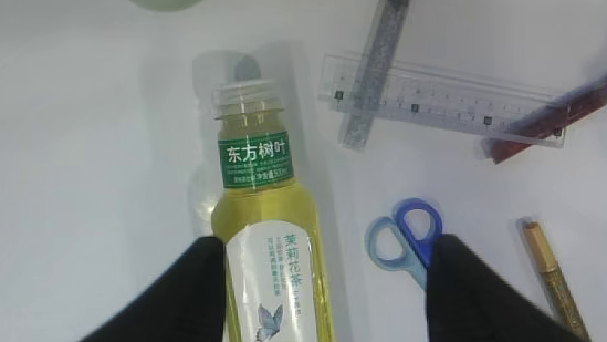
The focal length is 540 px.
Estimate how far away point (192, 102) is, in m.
0.337
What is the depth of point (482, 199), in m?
0.371
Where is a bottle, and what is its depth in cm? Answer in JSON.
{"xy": [265, 215], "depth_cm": 28.8}
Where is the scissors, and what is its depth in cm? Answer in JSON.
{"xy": [416, 259], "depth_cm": 36.0}
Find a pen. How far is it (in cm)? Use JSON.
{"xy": [555, 283], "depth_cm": 37.0}
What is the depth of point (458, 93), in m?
0.363
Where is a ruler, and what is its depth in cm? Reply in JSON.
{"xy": [422, 95], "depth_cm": 35.9}
